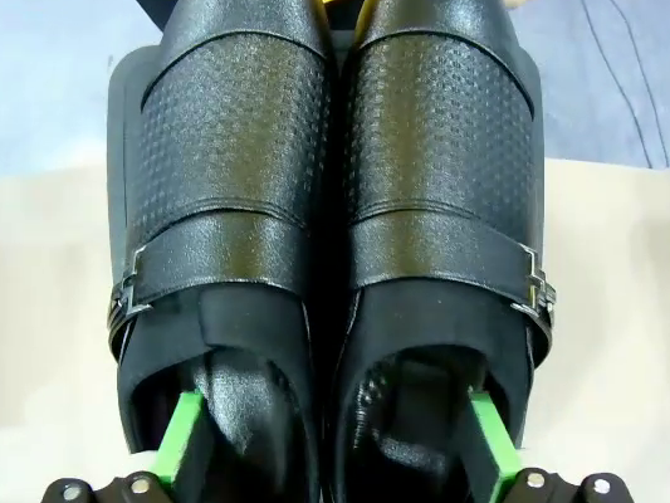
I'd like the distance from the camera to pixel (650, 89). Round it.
about 1.14 m
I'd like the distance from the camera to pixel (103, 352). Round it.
about 0.29 m
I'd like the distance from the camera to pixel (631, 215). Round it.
about 0.30 m
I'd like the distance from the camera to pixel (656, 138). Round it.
about 1.11 m
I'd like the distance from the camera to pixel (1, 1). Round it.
about 1.29 m
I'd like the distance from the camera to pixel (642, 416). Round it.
about 0.28 m
